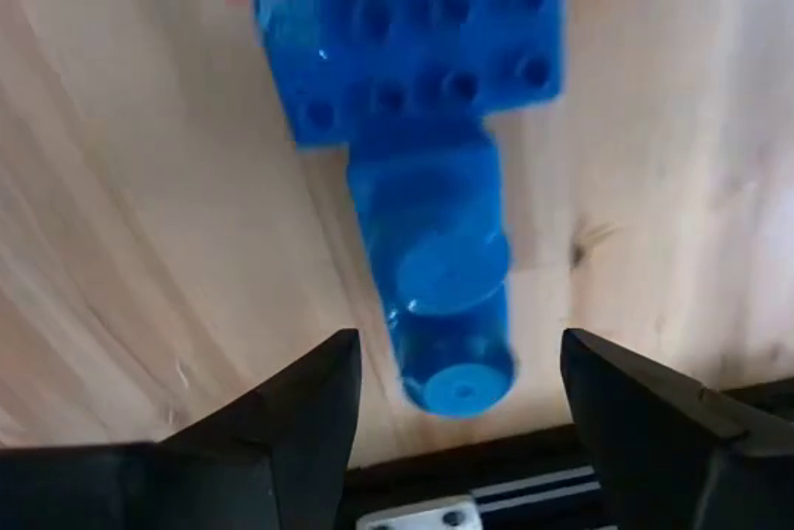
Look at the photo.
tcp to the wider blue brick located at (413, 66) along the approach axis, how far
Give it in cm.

1.7cm

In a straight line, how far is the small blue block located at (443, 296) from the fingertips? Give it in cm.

1.7cm

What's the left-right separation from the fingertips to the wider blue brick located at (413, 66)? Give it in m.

left: 0.012m

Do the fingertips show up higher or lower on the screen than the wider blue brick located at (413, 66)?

lower

